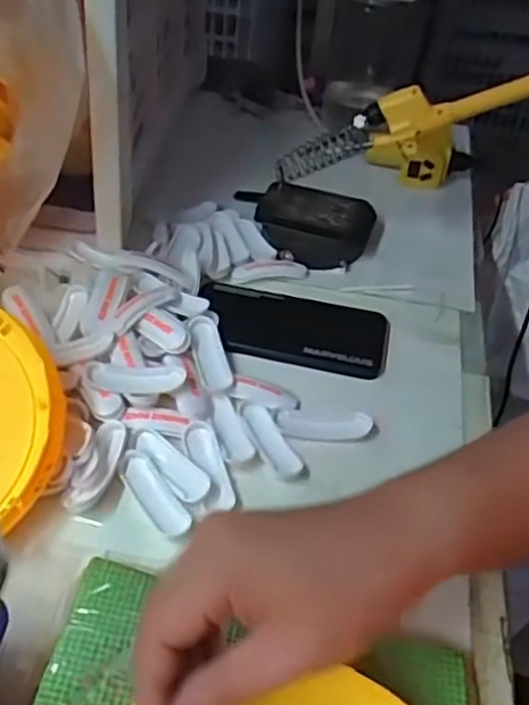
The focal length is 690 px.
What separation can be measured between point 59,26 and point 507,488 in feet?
1.286

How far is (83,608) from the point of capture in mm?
380

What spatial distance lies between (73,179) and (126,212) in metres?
0.104

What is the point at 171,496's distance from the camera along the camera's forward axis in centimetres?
44.9

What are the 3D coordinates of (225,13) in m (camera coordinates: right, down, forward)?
(-0.087, -0.753, 1.536)

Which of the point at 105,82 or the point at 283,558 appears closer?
the point at 283,558

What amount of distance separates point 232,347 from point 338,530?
26.9 cm

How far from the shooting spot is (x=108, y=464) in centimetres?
45.0

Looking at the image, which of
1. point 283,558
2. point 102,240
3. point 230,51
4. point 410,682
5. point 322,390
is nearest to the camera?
point 283,558

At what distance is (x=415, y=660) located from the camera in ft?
1.249

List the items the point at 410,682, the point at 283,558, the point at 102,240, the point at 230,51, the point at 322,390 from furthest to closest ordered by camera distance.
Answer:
the point at 230,51
the point at 102,240
the point at 322,390
the point at 410,682
the point at 283,558

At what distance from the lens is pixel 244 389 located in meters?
0.514

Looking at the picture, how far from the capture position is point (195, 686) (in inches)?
11.09

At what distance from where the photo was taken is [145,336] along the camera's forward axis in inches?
20.78

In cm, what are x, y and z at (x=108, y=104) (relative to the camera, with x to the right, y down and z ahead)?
(-11.8, -18.7, 51.4)

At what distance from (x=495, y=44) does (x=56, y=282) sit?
5.941 ft

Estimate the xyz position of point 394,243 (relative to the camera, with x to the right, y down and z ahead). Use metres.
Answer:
(0.124, -0.105, 0.679)

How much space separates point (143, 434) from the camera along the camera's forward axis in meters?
0.476

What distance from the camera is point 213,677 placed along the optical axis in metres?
0.281

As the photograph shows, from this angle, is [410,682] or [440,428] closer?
[410,682]

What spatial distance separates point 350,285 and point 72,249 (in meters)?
0.248

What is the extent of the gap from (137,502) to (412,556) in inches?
7.92

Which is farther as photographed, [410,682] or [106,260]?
[106,260]
